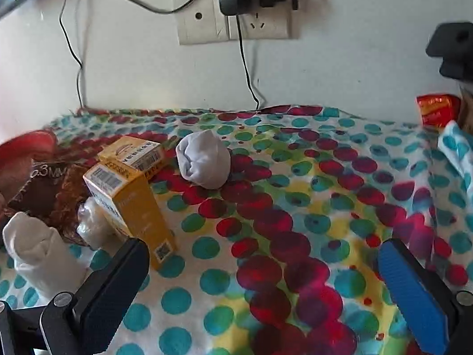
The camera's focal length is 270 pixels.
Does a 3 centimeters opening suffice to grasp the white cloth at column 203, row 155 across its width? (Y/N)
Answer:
N
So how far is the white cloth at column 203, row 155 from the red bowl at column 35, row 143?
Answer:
roughly 40.8 centimeters
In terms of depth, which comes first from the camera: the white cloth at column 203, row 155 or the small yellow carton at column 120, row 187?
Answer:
The closer one is the small yellow carton.
